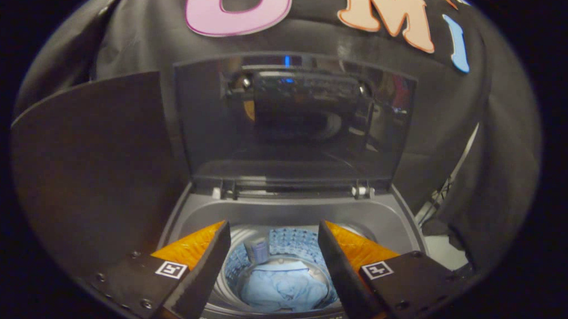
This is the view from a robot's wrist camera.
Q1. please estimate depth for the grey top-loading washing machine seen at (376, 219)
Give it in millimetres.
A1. 277 millimetres

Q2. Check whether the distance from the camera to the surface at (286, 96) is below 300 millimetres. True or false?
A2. True

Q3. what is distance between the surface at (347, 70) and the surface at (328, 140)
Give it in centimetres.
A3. 11.5 centimetres

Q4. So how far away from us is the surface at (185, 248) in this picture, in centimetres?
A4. 9.1 centimetres

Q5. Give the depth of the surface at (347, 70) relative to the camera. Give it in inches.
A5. 7.5 inches

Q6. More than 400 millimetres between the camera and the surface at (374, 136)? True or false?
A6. False

